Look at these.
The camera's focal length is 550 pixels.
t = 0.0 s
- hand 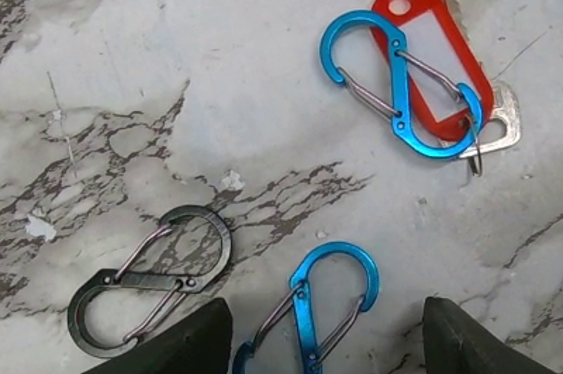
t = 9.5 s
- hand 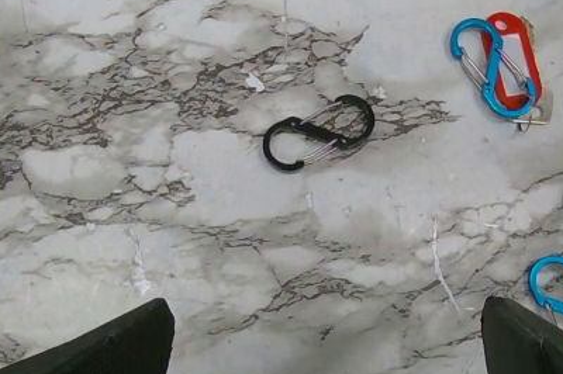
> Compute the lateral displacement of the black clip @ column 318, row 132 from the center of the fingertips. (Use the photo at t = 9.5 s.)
Left 7 millimeters
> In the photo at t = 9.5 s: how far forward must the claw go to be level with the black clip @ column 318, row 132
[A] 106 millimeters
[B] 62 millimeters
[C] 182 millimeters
A
